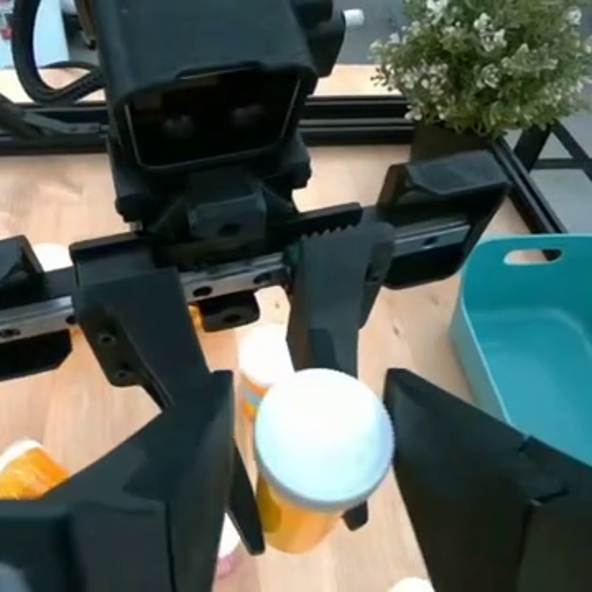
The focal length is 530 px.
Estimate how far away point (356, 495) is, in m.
0.09
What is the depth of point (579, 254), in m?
0.41
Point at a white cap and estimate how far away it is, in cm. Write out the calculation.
Location: (324, 443)
Edge pixels: (255, 419), (390, 458)
Apparent size = √((390 - 255)² + (458 - 419)²) = 141 px
True size ≈ 2.5 cm
Distance = focal length · true size / apparent size = 530 · 2.5 / 141 = 9.4 cm
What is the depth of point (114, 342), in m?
0.16
